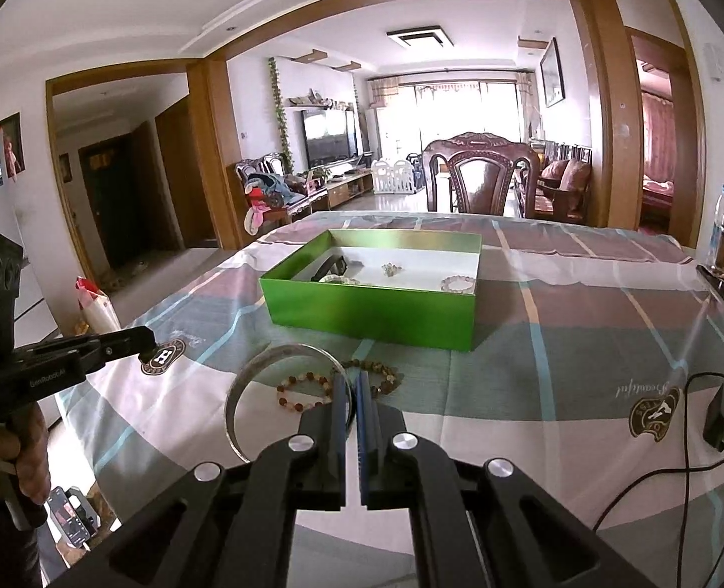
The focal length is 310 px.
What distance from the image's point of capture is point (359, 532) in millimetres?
171

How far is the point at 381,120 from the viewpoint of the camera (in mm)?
5438

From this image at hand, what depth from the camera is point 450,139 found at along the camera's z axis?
1023 mm

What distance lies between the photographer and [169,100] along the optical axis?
2.812 meters

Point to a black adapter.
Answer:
(720, 421)

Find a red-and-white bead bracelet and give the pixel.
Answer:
(304, 391)

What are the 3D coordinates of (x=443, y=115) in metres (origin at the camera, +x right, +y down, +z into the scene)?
(1.575, -3.414, 5.046)

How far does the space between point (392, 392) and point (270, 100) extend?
4294 mm

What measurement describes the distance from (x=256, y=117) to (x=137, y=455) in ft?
13.236

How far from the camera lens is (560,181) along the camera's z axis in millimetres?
2424

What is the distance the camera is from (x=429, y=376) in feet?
1.005

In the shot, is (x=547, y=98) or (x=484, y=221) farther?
(x=547, y=98)

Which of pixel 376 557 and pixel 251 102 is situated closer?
pixel 376 557

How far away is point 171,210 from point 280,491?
462.9cm

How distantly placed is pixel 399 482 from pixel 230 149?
365.8cm

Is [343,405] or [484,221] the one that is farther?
[484,221]

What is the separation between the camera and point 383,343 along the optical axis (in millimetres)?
364

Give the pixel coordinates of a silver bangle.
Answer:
(282,349)

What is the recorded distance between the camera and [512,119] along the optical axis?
4587 mm

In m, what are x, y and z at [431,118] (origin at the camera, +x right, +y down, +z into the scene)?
(1.356, -3.382, 5.154)
